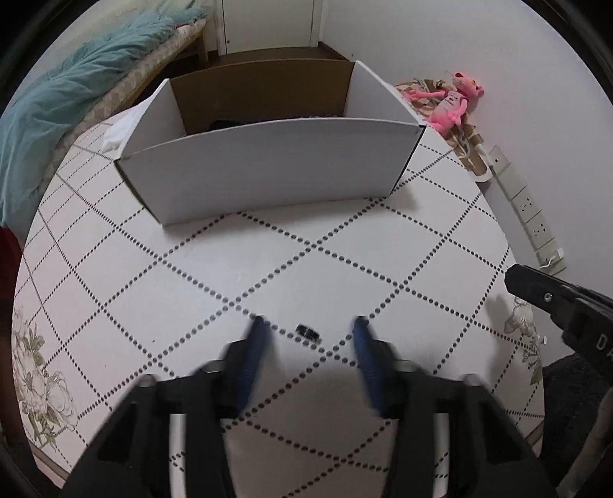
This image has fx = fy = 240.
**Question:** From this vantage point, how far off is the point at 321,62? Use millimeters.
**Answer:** 152 mm

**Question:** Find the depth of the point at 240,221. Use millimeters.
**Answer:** 153 mm

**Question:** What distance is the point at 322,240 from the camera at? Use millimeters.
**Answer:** 151 mm

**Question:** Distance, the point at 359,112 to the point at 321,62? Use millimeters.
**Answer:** 59 mm

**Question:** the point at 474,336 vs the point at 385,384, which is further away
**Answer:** the point at 474,336

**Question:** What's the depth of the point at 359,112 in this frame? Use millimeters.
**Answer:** 178 mm

